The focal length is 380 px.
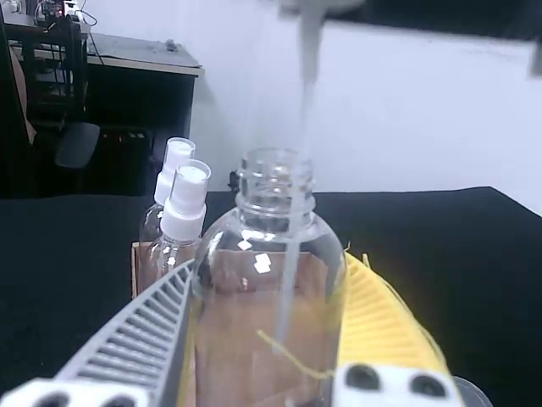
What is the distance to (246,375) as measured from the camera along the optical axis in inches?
3.76

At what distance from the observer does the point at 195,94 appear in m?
1.894

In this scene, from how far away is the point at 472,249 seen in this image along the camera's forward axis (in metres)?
0.515

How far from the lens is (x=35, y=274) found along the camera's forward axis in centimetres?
33.0

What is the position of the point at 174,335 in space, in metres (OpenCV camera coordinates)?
(-0.021, 0.033, 0.093)

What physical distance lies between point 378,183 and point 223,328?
3.458ft

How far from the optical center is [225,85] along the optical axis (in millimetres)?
1856

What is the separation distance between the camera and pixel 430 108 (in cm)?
92.9

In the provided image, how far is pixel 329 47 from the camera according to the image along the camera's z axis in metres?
1.243

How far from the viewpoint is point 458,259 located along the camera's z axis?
484 millimetres

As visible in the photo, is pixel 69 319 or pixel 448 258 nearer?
pixel 69 319

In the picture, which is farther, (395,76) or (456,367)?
(395,76)

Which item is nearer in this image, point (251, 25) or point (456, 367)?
point (456, 367)

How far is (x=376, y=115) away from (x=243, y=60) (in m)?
0.917

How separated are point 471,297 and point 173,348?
0.415 m

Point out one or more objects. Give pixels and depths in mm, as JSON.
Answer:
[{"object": "open bottle", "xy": [273, 247], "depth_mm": 98}]

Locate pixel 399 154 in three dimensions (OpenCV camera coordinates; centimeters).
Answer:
(36.5, -11.8, 101.9)

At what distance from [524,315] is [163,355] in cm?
44.5
